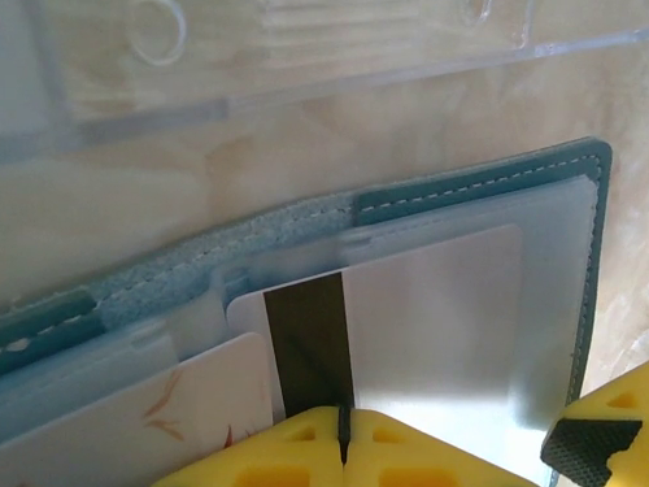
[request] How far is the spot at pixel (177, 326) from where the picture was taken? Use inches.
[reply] 3 inches
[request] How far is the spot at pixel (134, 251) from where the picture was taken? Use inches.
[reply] 3 inches
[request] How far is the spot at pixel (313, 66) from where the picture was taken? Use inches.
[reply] 3 inches
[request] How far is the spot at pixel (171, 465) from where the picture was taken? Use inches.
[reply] 3 inches
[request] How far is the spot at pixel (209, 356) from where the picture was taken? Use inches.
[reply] 3 inches
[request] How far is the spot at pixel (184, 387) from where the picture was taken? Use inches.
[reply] 3 inches
